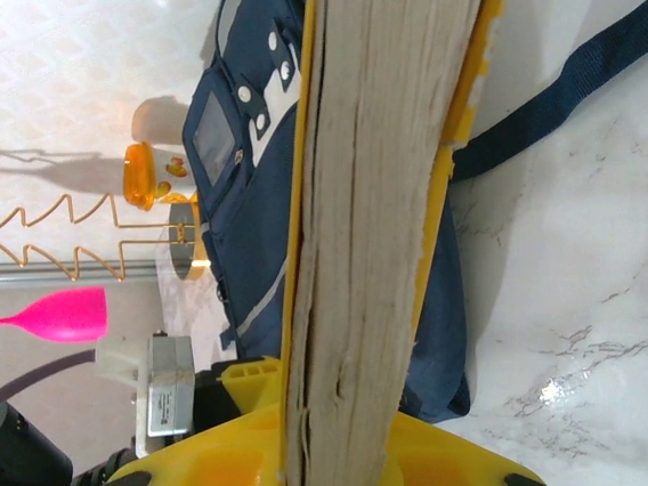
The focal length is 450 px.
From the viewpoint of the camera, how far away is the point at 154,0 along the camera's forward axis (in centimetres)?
48.8

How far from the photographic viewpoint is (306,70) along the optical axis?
0.166 ft

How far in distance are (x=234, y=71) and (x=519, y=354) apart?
34.7 cm

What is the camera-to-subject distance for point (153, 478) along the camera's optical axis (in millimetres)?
61

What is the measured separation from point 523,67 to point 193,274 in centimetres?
58.6

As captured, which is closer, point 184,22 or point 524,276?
point 524,276

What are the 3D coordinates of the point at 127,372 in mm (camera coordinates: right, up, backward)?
(-105, -69, -237)

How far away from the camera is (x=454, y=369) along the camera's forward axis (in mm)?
266

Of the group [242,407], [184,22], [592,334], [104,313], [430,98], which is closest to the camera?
[430,98]

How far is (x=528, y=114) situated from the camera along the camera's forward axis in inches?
9.77

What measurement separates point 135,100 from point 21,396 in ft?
1.92

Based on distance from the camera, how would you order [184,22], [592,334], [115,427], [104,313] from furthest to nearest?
[115,427] > [104,313] > [184,22] > [592,334]

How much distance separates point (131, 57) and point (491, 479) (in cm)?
60.1

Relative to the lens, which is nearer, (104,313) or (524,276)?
(524,276)

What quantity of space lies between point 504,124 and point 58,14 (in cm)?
46.2

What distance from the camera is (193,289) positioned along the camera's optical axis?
75.9cm

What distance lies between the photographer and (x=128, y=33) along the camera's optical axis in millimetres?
513

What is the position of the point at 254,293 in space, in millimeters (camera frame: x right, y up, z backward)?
(-62, -46, -402)

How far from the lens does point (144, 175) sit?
0.60m

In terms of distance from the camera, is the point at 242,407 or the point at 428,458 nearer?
the point at 428,458

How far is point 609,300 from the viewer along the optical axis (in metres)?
0.21

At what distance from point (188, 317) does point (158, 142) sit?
302mm

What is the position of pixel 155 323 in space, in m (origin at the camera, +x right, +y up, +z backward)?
(-0.371, -0.178, -0.986)
